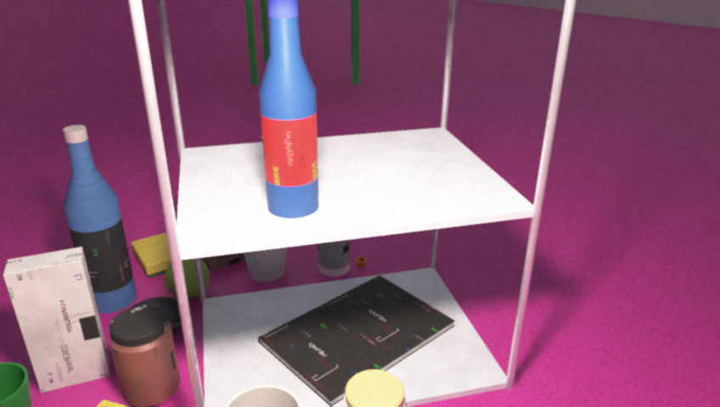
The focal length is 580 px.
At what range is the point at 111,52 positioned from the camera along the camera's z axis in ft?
8.781

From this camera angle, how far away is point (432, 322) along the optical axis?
89.1cm

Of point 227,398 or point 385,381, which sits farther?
point 227,398

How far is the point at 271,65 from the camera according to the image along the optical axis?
590 millimetres

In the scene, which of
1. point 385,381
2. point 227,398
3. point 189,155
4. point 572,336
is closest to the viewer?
point 385,381

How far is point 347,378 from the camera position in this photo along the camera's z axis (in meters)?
0.783

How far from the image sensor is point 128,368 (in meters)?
0.727

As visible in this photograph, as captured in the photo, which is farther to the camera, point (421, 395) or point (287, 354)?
point (287, 354)

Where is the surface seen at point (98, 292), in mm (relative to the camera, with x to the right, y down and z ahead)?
(-413, 142, 922)

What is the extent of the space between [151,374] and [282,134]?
0.366 metres

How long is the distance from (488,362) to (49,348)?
594 millimetres

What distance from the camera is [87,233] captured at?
873 millimetres

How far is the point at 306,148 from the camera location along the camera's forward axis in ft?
2.038

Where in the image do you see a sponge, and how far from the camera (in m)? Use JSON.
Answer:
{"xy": [153, 254], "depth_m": 1.050}

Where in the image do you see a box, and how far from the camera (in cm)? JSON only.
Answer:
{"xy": [58, 317], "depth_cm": 74.8}

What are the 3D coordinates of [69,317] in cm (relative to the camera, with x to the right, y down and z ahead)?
(-37.6, 14.8, 75.3)

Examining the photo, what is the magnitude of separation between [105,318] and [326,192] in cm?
46.7

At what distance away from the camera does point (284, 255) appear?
1.020m

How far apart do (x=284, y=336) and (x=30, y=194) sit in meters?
0.825

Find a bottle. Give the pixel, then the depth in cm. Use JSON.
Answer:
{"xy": [98, 226], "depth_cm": 87.4}
